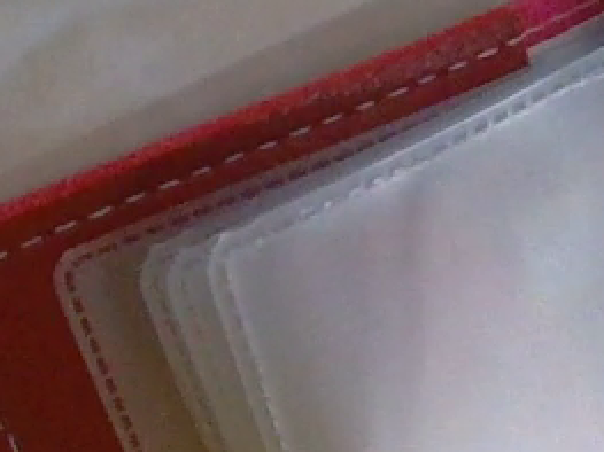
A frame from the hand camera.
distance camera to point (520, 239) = 0.088 m
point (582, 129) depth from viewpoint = 0.087 m
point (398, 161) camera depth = 0.080 m
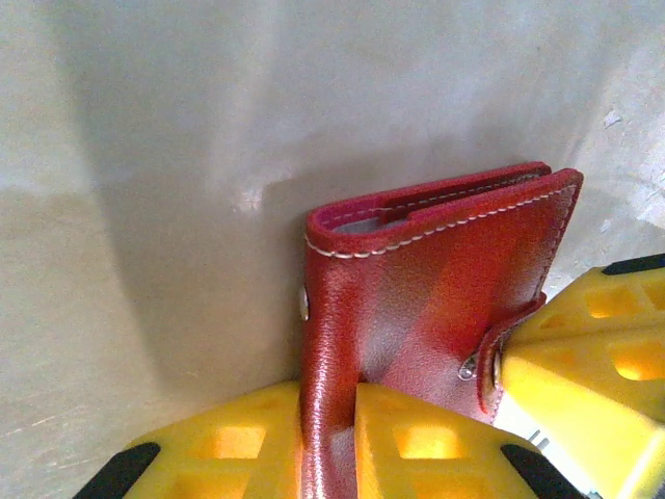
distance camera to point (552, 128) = 0.107 m
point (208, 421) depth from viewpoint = 0.071 m
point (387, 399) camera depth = 0.079 m
